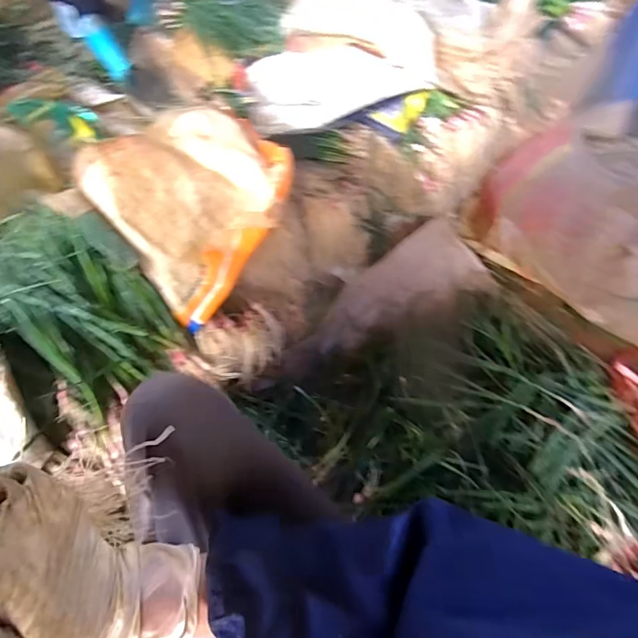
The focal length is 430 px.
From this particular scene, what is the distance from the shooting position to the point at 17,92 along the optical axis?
1532mm

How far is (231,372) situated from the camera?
74.4cm

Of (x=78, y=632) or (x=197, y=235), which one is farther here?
(x=197, y=235)

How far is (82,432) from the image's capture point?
0.666 m

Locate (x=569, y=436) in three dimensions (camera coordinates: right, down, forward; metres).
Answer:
(0.433, 0.205, 0.808)

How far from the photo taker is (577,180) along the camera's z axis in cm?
146.3

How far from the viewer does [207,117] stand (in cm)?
87.6

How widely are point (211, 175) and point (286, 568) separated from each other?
0.720 meters

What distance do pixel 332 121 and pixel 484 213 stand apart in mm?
564

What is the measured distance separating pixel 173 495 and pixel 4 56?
2.229 meters

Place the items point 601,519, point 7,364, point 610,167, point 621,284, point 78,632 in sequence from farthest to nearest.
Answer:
point 610,167 > point 621,284 > point 601,519 > point 7,364 > point 78,632

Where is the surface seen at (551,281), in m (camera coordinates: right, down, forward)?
(0.593, -0.098, 1.180)

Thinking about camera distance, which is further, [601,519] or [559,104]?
[559,104]

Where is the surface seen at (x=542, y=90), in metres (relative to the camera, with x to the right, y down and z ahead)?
(0.599, -0.623, 1.228)

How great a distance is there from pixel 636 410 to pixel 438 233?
565 mm

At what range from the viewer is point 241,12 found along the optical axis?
1.499 meters

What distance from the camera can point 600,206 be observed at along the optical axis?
1.407 meters

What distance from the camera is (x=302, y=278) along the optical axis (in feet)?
2.869

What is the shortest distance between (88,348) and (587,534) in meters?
0.897

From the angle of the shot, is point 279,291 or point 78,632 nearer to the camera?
point 78,632

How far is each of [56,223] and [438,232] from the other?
35.38 inches

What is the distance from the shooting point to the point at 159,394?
37.7cm

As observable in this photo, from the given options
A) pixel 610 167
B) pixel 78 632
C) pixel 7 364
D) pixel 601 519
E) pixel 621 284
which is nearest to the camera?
pixel 78 632
